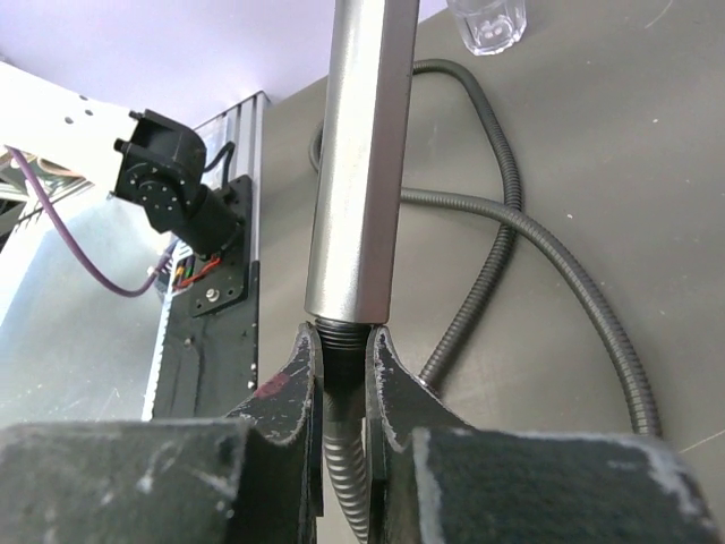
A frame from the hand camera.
Judge whether the hose @ 512,222 lies more than 70cm away from the camera. Yes or no?
Answer: No
Judge whether pixel 279,35 lies more than 100cm away from the camera. Yes or no?
Answer: No
Judge whether pixel 597,44 lies more than 100cm away from the camera. Yes or no?
Answer: No
Judge whether pixel 637,184 lies more than 10cm away from the camera. Yes or no?
Answer: Yes
Judge whether pixel 525,20 lies more than 60cm away from the camera. Yes or no?
Answer: No
